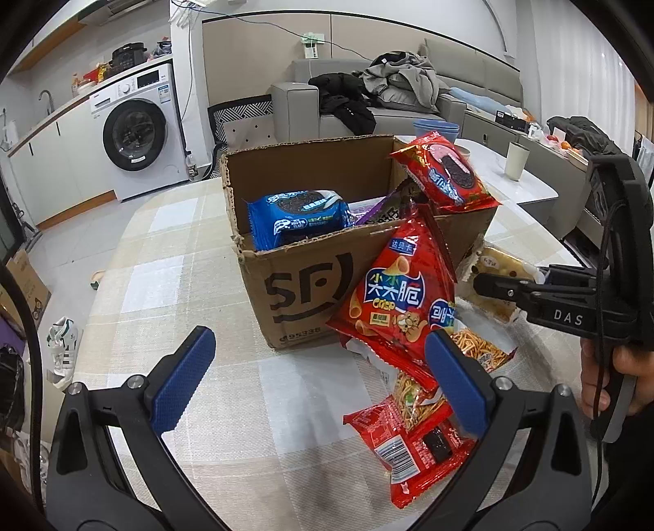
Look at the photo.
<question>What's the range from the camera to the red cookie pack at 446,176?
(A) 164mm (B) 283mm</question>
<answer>(A) 164mm</answer>
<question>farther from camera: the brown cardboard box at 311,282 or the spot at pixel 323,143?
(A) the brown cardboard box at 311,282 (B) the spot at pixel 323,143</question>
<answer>(B) the spot at pixel 323,143</answer>
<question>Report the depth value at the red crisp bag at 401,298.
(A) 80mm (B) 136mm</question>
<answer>(B) 136mm</answer>
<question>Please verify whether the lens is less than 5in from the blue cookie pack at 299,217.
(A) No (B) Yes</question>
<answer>(A) No</answer>
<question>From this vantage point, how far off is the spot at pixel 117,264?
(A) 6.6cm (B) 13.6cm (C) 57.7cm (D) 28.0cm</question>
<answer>(D) 28.0cm</answer>
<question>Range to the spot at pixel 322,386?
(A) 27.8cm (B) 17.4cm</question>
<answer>(B) 17.4cm</answer>
